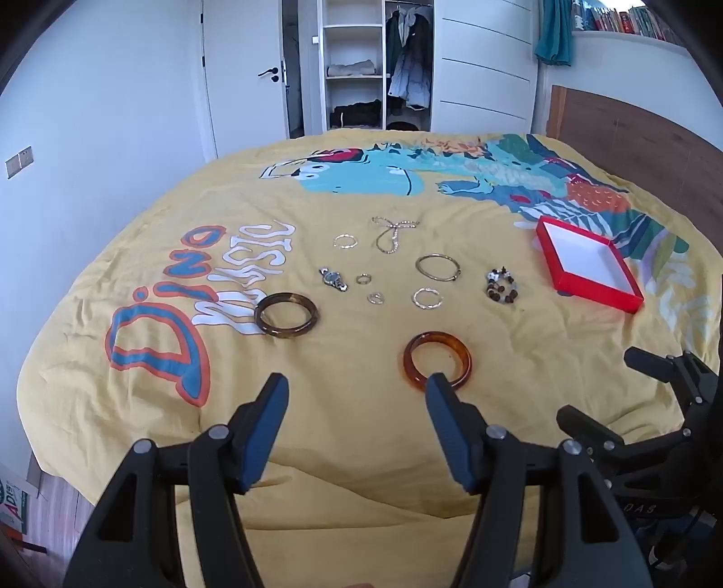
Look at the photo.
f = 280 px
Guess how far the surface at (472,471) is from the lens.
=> 0.063 meters
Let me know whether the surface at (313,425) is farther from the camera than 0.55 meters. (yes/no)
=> no
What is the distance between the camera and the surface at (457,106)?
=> 1.304 meters
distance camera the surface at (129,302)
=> 0.346 meters
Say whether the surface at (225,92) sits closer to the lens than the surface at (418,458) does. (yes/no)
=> no
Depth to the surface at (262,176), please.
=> 0.740 meters
